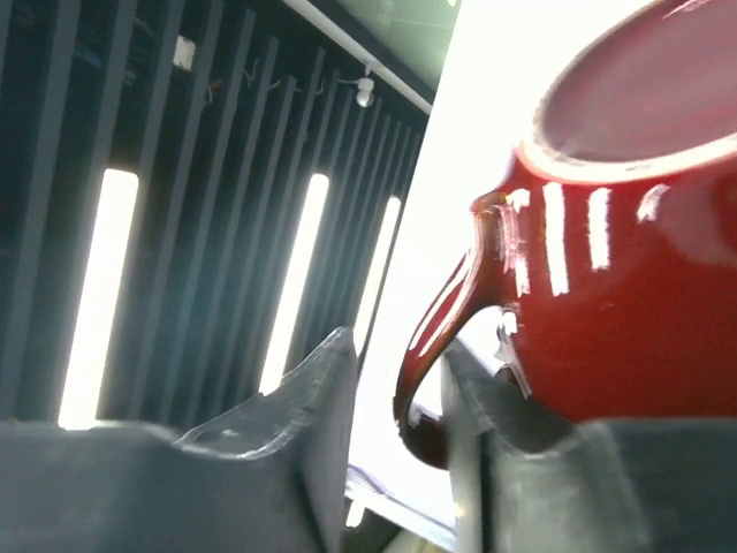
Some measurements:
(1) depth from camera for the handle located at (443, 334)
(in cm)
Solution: 11.7 centimeters
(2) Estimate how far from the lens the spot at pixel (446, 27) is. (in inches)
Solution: 77.5 inches
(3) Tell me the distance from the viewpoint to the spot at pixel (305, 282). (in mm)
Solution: 2515 millimeters
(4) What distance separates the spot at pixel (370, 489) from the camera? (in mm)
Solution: 857 millimeters
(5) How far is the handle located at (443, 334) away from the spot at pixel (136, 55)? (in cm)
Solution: 183.8 centimeters
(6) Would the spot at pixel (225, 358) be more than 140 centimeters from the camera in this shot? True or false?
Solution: True
